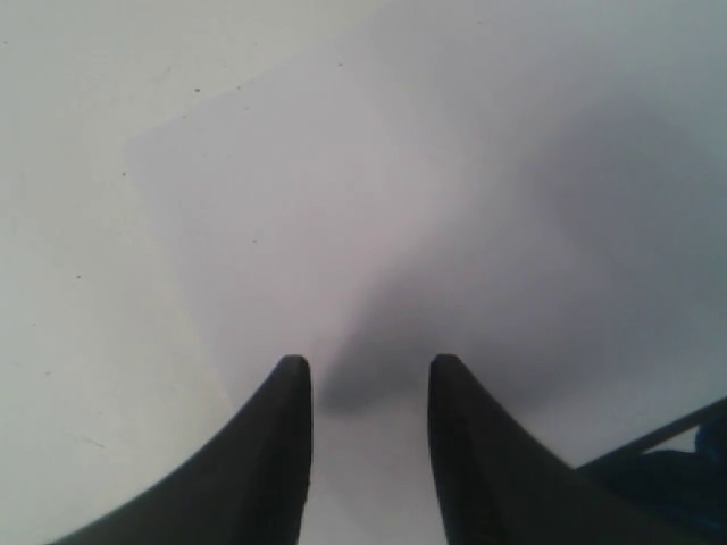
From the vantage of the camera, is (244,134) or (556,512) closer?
(556,512)

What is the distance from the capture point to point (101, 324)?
0.140 meters

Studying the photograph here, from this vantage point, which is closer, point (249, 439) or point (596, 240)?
point (249, 439)

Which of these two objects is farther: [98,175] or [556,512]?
[98,175]

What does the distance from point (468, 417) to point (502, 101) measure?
0.081 meters

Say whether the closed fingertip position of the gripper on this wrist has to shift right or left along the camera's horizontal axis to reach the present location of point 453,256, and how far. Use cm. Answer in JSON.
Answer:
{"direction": "right", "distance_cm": 2.0}

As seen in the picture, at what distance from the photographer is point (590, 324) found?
12.8 centimetres

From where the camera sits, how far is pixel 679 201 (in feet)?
0.426

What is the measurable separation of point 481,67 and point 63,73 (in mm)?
112

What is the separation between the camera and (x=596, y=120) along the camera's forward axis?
0.442ft

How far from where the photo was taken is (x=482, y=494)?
74mm

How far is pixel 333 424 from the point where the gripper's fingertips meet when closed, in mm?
16

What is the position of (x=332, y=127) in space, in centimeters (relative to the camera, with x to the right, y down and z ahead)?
(-0.7, -3.0, 14.2)

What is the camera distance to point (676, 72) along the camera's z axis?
0.135 m

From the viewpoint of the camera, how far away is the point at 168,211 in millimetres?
143

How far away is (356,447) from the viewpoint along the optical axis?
0.129 meters

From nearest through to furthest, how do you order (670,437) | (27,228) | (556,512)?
(556,512), (670,437), (27,228)

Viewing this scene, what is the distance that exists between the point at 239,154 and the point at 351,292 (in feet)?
0.151

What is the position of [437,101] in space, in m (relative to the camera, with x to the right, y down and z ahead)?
(0.019, -0.036, 0.140)

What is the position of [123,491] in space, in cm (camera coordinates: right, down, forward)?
(-5.6, 5.7, 13.3)

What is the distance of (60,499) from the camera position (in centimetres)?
13.4

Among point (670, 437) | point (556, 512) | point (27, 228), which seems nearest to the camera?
point (556, 512)

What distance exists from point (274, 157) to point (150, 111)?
0.119 feet

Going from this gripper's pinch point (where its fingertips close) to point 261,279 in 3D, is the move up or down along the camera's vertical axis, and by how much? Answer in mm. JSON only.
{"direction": "up", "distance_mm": 24}

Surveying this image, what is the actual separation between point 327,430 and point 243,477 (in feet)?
0.191

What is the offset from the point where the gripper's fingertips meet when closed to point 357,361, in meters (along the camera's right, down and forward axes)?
(-0.003, -0.005, 0.012)

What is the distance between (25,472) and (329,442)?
2.93 inches
